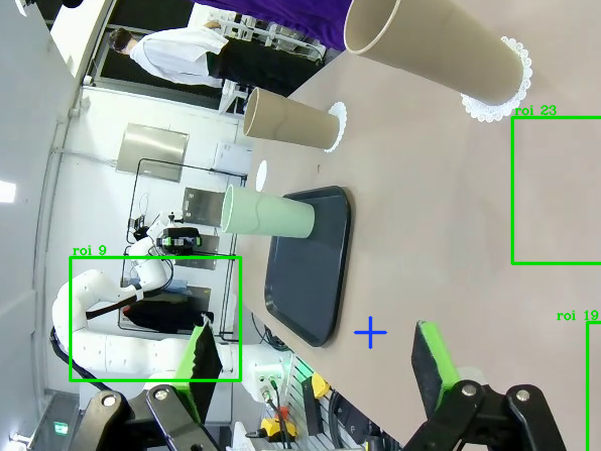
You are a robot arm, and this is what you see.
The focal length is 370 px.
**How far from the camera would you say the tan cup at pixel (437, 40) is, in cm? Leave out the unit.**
23.9

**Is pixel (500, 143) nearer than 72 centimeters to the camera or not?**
Yes.

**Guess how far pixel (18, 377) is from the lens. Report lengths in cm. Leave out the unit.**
283.1

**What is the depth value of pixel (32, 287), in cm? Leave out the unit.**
339.7

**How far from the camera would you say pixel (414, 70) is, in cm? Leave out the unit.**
27.6

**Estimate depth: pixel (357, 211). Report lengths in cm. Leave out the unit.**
53.8

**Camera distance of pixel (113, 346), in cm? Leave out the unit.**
88.7

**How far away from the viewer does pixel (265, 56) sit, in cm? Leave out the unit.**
239.3

